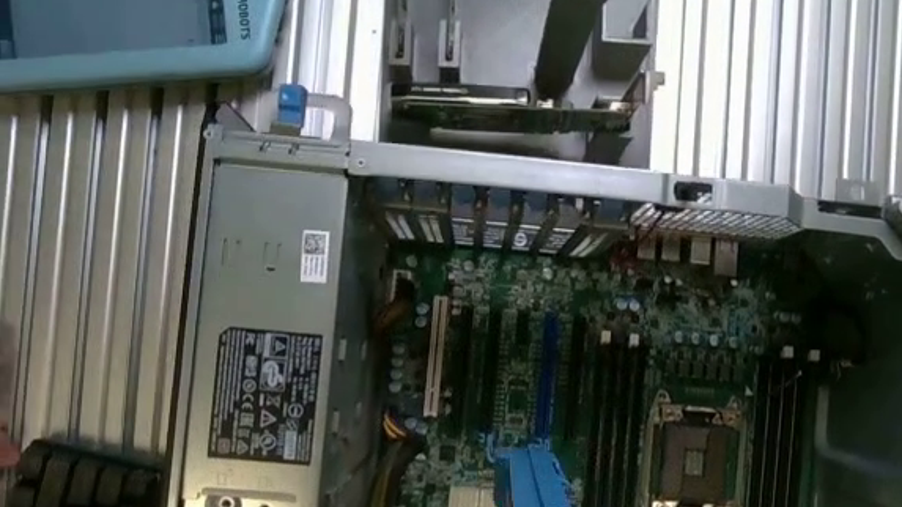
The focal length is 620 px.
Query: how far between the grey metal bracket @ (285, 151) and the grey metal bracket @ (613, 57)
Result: 0.271 m.
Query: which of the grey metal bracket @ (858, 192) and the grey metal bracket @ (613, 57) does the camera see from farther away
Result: The grey metal bracket @ (613, 57).
